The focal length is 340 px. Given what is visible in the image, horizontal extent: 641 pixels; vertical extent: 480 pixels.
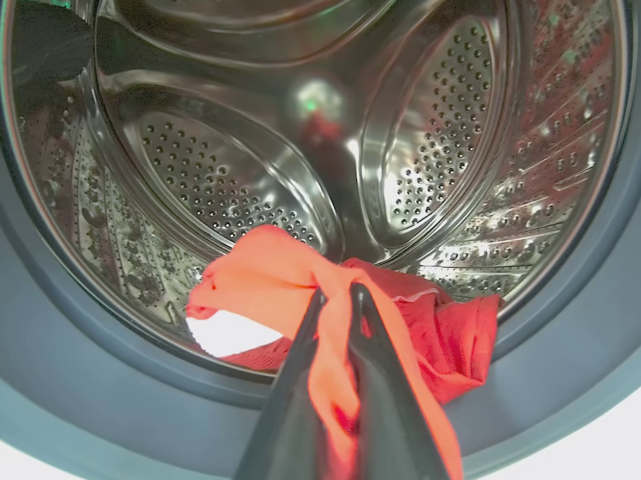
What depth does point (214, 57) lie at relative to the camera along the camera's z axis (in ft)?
1.201

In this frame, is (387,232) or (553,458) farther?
(387,232)

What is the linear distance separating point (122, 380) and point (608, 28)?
0.301 m

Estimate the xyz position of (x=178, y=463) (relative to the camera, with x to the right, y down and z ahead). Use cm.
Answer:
(-6.7, 10.6, 16.5)

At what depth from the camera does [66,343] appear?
160 millimetres

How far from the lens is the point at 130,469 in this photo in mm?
155

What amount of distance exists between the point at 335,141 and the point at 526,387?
33.5 centimetres

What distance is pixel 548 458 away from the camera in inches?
7.27

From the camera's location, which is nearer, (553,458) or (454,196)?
(553,458)

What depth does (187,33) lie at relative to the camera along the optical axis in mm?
346

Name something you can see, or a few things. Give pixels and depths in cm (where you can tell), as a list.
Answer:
- steel drum (221,180): 43.8 cm
- clothes (255,277)

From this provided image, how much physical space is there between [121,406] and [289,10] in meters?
0.357

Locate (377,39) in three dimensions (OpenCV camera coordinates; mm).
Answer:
(62, -219, 359)

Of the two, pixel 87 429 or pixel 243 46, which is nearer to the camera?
pixel 87 429

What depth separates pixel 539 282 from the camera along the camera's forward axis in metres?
0.206

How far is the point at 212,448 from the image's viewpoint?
181mm

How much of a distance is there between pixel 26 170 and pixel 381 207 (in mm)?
385

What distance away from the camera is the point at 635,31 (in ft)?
0.426
